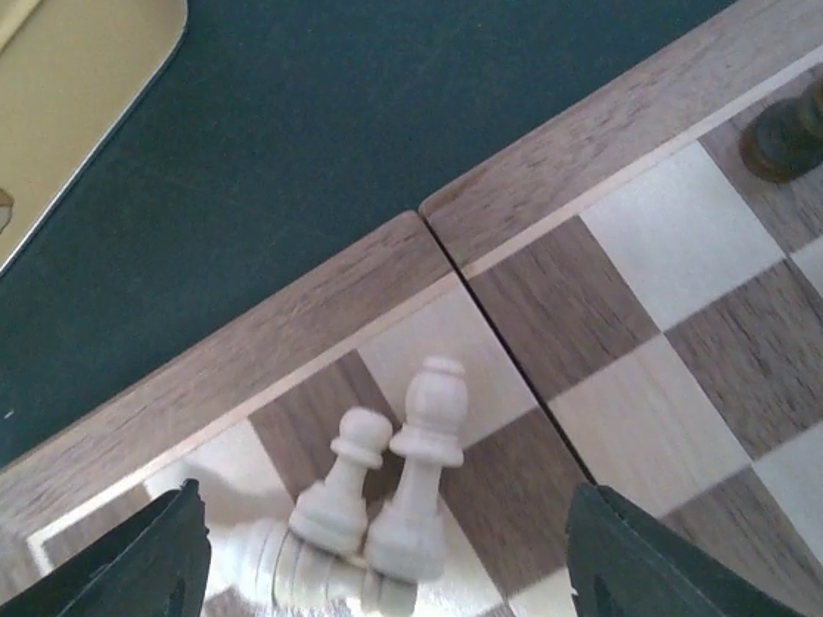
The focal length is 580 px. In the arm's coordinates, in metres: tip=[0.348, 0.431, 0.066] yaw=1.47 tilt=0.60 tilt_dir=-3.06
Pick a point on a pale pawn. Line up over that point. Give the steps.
Pale pawn: at (403, 548)
Where the gripper would land: (396, 501)
Error right in the picture ≈ 0.001 m
Error up in the picture ≈ -0.009 m
Picture right, in the arm's axes = (cos(yaw), sin(yaw)) = (cos(1.47), sin(1.47)) = (0.101, 0.995)
Picture up, in the arm's axes = (-sin(yaw), cos(yaw)) = (-0.995, 0.101)
Move = error right · picture right + error up · picture up = 0.001 · (0.101, 0.995) + (-0.009) · (-0.995, 0.101) = (0.009, 0.000) m
Goal = tip + move = (0.348, 0.431) + (0.009, 0.000) = (0.357, 0.431) m
Distance to move = √(0.009² + 0.000²) = 0.009 m
Lined up before the move (within 0.02 m)? 0.009 < 0.02, so yes
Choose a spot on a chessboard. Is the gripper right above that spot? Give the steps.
Chessboard: at (636, 300)
Where the gripper would land: (396, 501)
Error right in the picture ≈ 0.049 m
Error up in the picture ≈ 0.040 m
Picture right, in the arm's axes = (cos(yaw), sin(yaw)) = (cos(1.47), sin(1.47)) = (0.101, 0.995)
Picture up, in the arm's axes = (-sin(yaw), cos(yaw)) = (-0.995, 0.101)
Move = error right · picture right + error up · picture up = 0.049 · (0.101, 0.995) + 0.040 · (-0.995, 0.101) = (-0.035, 0.053) m
Goal = tip + move = (0.348, 0.431) + (-0.035, 0.053) = (0.313, 0.484) m
Distance to move = √((-0.035)² + 0.053²) = 0.064 m
Lined up (within 0.02 m)? 0.064 ≥ 0.02, so no
